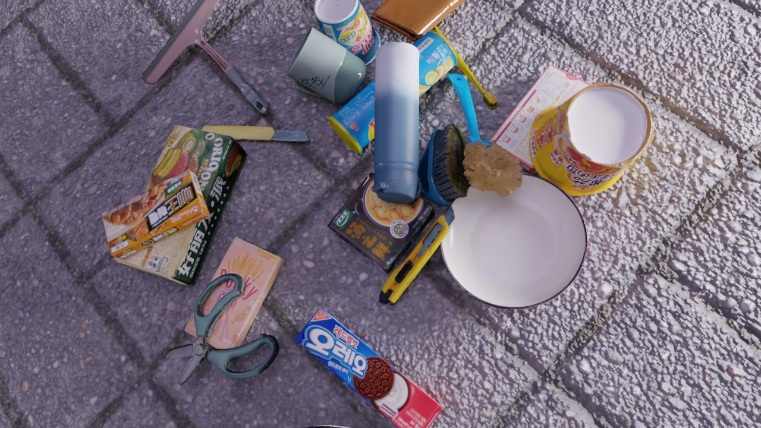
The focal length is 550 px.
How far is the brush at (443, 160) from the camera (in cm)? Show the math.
Edge pixels: (439, 129), (446, 206)
True size across the view ≈ 11.0 cm
Size in pixels = √((446 - 439)² + (206 - 129)²) = 77 px
Depth = focal length × true size / size in pixels = 550 × 11.0 / 77 = 78.6 cm
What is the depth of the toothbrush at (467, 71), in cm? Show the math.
Edge pixels: (435, 26), (496, 107)
True size across the view ≈ 16.1 cm
Size in pixels = √((496 - 435)² + (107 - 26)²) = 101 px
Depth = focal length × true size / size in pixels = 550 × 16.1 / 101 = 87.7 cm
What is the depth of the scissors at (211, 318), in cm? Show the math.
Edge pixels: (179, 384), (270, 335)
True size across the view ≈ 14.5 cm
Size in pixels = √((270 - 179)² + (384 - 335)²) = 103 px
Depth = focal length × true size / size in pixels = 550 × 14.5 / 103 = 77.4 cm
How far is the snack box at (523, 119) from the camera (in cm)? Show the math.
Edge pixels: (567, 72), (511, 153)
True size across the view ≈ 14.5 cm
Size in pixels = √((567 - 511)² + (153 - 72)²) = 98 px
Depth = focal length × true size / size in pixels = 550 × 14.5 / 98 = 81.4 cm
